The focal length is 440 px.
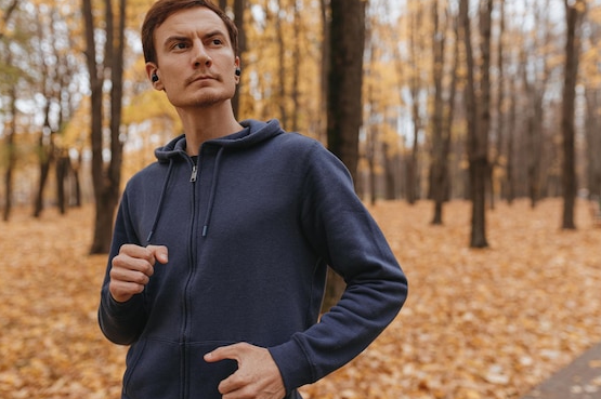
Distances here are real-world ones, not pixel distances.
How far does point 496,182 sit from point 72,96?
3687 centimetres

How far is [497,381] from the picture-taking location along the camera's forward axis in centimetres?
463

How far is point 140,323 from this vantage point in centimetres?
155

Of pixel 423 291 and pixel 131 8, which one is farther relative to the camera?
pixel 131 8

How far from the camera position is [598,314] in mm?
6658

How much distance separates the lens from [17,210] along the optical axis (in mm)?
30054

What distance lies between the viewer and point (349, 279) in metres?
1.35

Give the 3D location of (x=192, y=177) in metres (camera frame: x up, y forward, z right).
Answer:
(0.07, 1.50, -0.36)

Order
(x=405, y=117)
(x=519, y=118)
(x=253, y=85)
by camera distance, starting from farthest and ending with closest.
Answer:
(x=519, y=118), (x=405, y=117), (x=253, y=85)

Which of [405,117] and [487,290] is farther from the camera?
[405,117]

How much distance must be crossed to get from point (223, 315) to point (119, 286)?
314 millimetres

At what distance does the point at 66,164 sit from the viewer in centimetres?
2756

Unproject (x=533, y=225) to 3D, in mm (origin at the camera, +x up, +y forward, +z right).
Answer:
(-901, 15188, 8064)

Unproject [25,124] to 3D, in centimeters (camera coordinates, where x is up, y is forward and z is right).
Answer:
(466, 2801, -1715)

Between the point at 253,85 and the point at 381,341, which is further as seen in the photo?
the point at 253,85

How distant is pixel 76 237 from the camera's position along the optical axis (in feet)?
44.3

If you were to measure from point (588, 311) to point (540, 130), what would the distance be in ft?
80.1

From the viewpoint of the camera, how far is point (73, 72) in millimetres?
23242

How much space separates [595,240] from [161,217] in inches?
542

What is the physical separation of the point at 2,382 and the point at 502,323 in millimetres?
6151

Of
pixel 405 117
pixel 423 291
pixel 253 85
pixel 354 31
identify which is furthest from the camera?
pixel 405 117

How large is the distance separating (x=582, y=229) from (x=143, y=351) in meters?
15.9

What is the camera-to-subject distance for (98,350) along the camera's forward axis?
5.39 m
